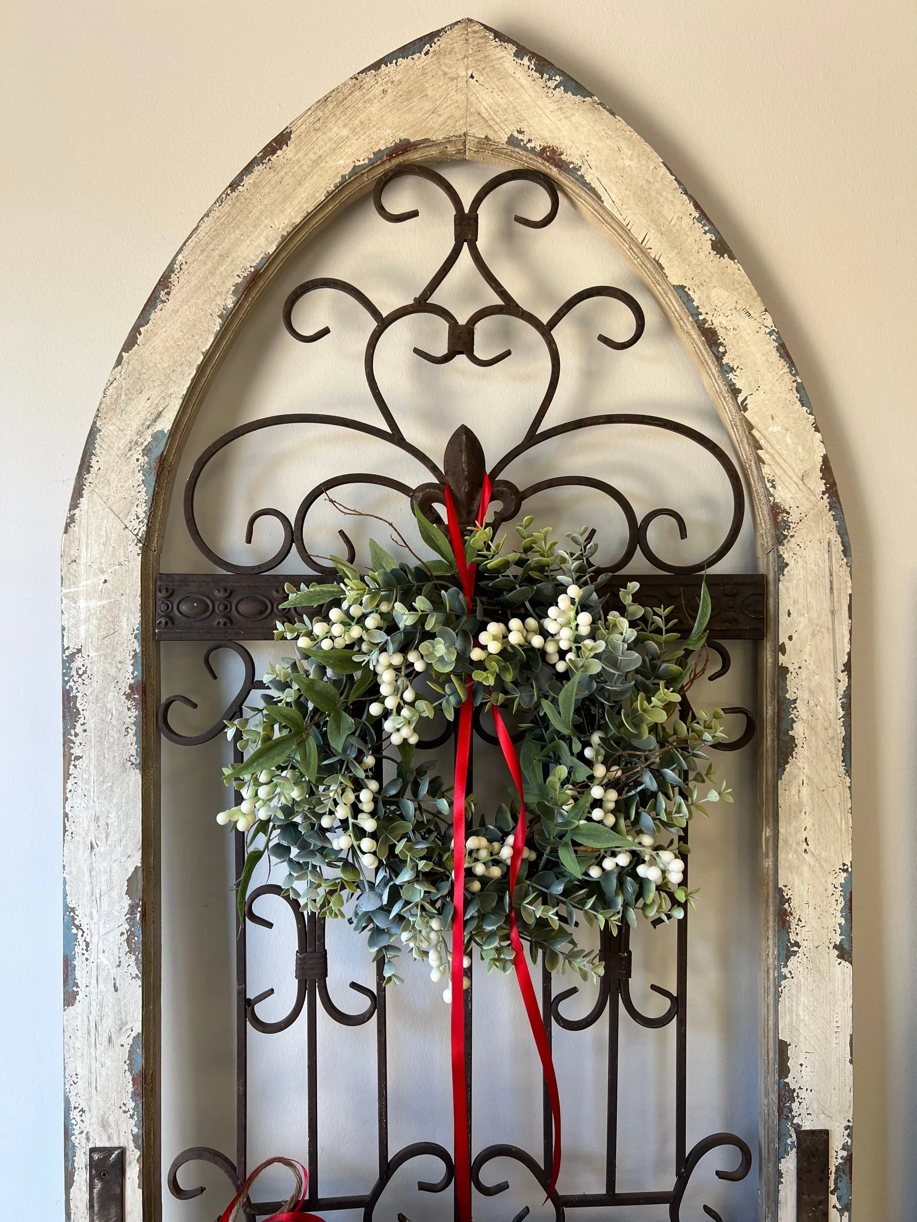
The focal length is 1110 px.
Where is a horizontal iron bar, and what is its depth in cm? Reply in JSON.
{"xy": [268, 593], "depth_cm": 77.3}
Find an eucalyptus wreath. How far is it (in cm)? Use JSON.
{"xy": [558, 709], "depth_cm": 71.0}
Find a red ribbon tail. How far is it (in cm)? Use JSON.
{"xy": [517, 948], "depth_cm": 70.9}
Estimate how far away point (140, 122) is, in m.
0.798
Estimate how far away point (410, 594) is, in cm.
72.1
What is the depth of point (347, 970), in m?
0.810
